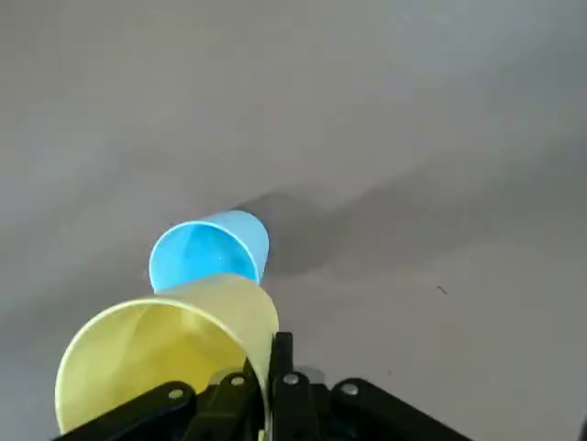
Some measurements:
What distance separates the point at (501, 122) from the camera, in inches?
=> 10.4
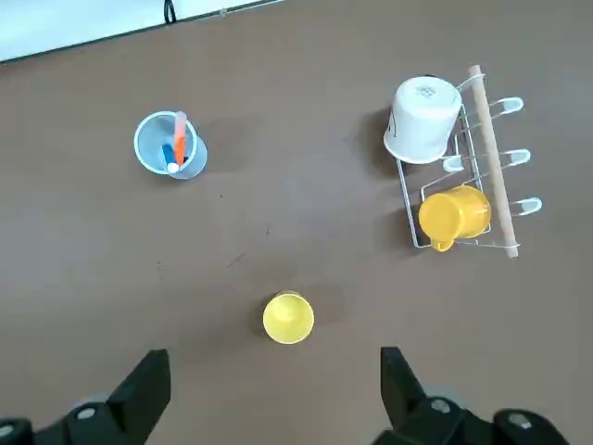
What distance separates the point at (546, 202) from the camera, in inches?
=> 24.7
